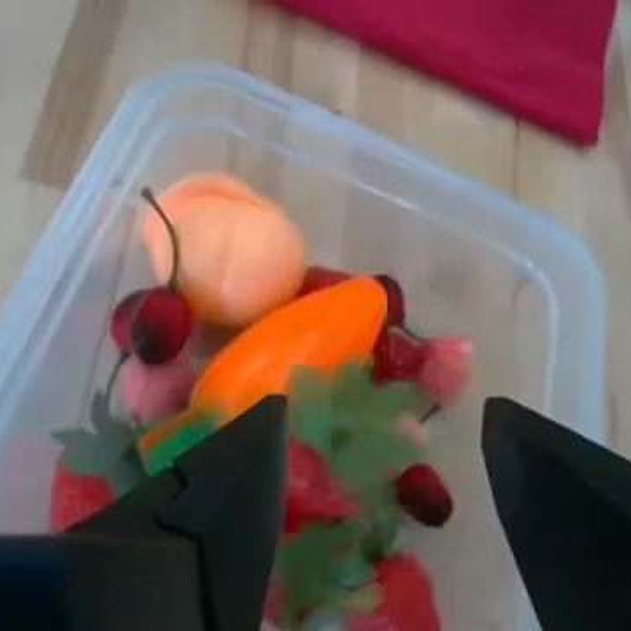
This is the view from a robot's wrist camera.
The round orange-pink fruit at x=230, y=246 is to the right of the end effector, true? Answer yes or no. no
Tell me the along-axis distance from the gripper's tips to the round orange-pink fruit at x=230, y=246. 9.7 cm
